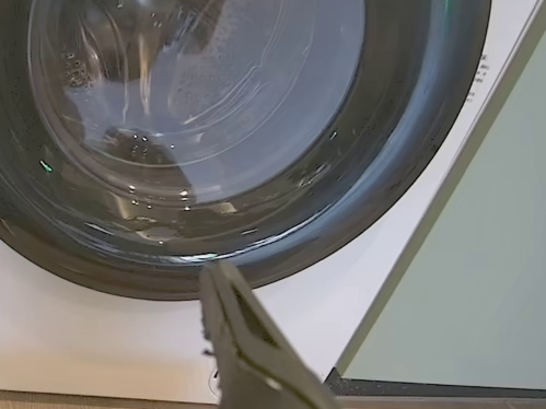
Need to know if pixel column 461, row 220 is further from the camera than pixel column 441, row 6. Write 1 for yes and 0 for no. 1
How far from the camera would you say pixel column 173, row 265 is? 0.556 m
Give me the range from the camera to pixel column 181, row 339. 0.658 m
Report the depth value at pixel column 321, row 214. 0.583 m
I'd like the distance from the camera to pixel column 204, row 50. 0.507 m
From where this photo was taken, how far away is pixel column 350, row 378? 0.831 m
